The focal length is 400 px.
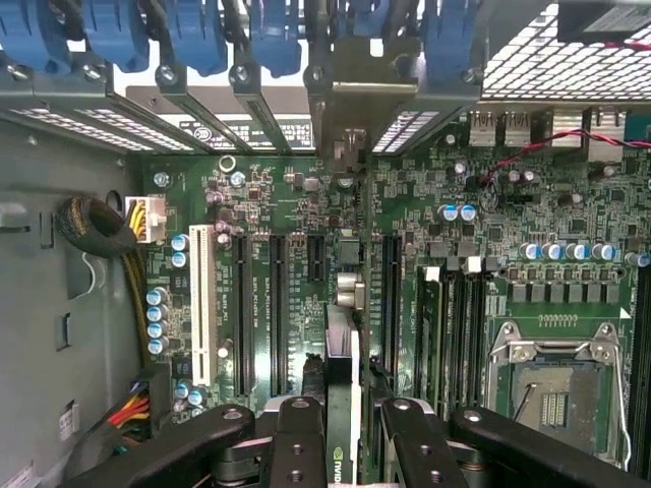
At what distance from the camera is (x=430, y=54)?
9.8 cm

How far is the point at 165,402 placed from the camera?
0.713 feet

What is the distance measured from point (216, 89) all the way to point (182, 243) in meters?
0.12

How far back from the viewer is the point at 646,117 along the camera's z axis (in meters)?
0.20

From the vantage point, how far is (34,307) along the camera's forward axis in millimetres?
149

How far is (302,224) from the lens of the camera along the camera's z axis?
0.721ft

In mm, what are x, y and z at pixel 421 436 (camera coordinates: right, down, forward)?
(22, 42, 90)

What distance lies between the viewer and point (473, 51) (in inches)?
4.10

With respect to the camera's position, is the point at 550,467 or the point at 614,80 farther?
the point at 614,80

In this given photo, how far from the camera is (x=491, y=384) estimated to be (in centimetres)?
22.5

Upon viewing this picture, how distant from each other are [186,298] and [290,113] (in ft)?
0.42

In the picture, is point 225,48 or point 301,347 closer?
point 225,48

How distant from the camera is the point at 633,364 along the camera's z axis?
0.740ft

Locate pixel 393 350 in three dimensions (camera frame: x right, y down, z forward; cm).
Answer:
(3.8, 5.7, 22.3)

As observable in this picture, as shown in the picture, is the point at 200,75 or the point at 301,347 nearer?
the point at 200,75

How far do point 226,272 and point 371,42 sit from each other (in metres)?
0.15

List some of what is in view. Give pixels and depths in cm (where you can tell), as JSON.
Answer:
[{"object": "gpu", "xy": [343, 336]}, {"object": "processor socket", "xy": [554, 391], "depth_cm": 22.5}, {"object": "motherboard", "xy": [275, 202], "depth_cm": 21.9}]
